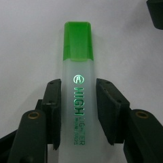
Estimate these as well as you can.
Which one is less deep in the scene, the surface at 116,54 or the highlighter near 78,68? highlighter near 78,68
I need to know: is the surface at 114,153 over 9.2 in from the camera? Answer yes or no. no
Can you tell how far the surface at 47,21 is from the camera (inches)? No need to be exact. 6
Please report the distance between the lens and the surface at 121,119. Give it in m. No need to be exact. 0.07
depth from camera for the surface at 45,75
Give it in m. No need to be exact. 0.12
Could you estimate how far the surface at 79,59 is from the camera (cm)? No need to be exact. 10
